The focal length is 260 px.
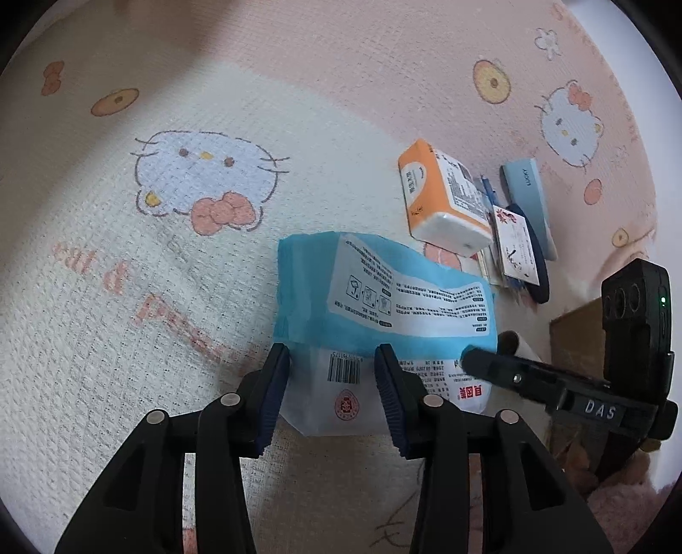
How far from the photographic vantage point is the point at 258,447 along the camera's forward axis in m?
0.065

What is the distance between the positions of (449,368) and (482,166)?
31.6cm

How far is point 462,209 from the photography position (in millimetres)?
209

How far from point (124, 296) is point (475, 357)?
0.213 meters

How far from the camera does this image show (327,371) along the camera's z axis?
0.107 metres

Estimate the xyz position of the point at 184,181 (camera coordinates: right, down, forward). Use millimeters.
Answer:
(-109, -71, 151)

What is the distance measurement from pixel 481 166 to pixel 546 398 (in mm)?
332

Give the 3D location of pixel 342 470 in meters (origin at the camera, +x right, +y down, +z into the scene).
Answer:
(0.002, 0.110, 0.125)

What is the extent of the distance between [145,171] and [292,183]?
117 mm

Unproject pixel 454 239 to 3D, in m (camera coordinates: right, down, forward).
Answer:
(0.107, -0.040, 0.224)

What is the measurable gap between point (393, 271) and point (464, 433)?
10.0 centimetres

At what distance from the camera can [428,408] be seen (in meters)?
0.074

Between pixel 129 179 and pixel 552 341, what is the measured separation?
0.538 meters

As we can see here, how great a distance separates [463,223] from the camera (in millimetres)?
206

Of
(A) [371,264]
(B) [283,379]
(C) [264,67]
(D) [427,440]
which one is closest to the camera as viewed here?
(D) [427,440]

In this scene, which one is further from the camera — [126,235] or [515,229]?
[515,229]

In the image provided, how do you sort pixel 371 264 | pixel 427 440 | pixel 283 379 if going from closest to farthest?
pixel 427 440
pixel 283 379
pixel 371 264

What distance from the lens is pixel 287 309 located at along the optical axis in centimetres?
11.9

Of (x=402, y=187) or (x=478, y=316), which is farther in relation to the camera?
(x=402, y=187)

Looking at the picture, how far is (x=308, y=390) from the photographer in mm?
105

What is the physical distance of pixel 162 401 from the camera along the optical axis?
0.101 m

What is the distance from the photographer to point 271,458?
11.3cm
